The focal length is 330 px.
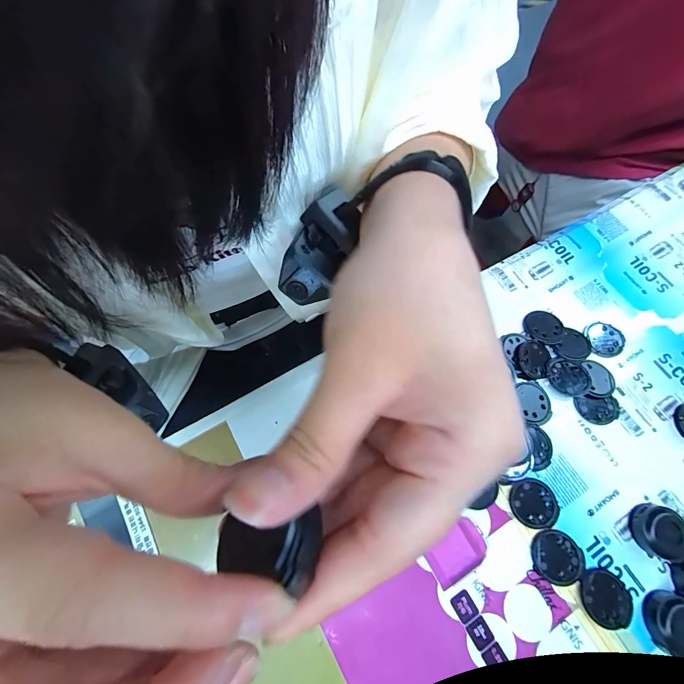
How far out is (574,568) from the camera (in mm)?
207

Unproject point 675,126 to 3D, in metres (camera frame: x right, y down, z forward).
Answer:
(0.511, -0.329, 0.512)

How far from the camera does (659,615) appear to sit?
19.4 cm

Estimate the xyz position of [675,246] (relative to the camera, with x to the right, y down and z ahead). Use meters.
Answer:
(0.298, -0.086, 0.299)

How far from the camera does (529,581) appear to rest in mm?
205

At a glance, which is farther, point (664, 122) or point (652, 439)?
point (664, 122)

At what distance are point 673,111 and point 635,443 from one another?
0.580 metres

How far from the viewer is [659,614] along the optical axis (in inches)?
7.71

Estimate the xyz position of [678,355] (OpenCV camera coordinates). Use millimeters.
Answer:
(264, 10, 262)

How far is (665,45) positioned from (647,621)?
718mm

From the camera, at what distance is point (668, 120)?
51.8cm

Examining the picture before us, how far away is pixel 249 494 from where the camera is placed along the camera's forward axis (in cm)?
7.4

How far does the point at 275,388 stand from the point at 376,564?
17.9 centimetres

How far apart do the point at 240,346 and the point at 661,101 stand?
0.723 m

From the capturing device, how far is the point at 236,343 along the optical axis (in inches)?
11.56

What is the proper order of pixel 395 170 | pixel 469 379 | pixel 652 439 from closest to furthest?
1. pixel 469 379
2. pixel 395 170
3. pixel 652 439

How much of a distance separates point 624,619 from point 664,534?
58mm

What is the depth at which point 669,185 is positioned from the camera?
12.95 inches

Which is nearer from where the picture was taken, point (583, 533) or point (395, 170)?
point (395, 170)

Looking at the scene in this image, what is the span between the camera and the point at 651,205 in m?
0.316

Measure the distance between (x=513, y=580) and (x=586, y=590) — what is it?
4.4 centimetres

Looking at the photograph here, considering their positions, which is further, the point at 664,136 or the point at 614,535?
the point at 664,136

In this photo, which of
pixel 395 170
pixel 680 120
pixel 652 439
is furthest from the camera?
pixel 680 120
